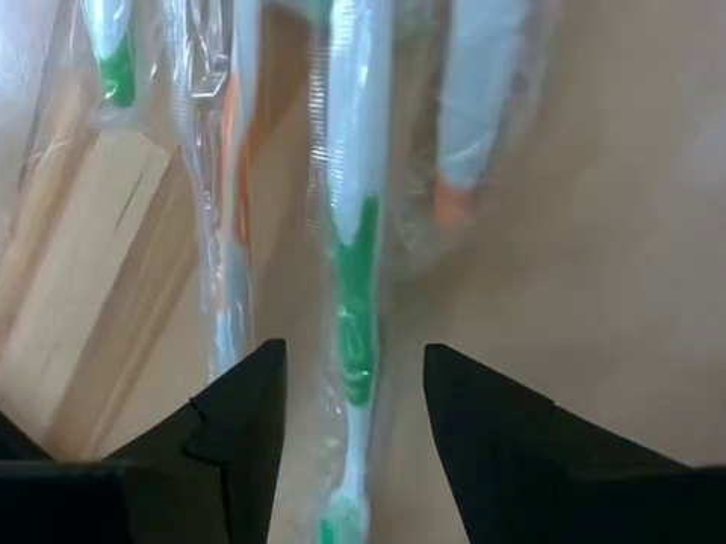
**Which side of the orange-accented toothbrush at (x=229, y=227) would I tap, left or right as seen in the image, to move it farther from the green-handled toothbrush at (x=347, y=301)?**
Right

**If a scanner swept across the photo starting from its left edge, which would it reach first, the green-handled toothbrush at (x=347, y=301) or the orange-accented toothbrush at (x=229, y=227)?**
The orange-accented toothbrush

